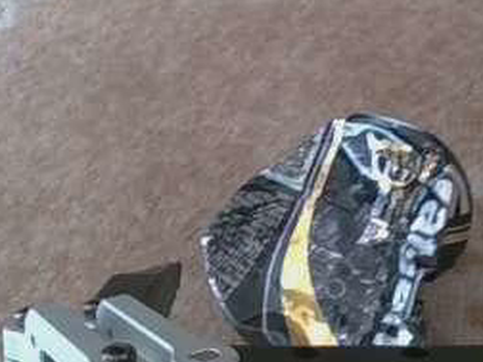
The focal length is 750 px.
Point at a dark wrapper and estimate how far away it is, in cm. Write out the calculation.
Location: (344, 225)
Opposite edges: (204, 229), (468, 229)
Apparent span = 468 - 204 = 264 px
Real span ≈ 9.5 cm
Distance = focal length * real span / apparent span = 750 * 9.5 / 264 = 27.0 cm
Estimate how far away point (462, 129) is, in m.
0.329
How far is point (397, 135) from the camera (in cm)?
26.0
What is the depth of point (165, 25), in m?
0.451
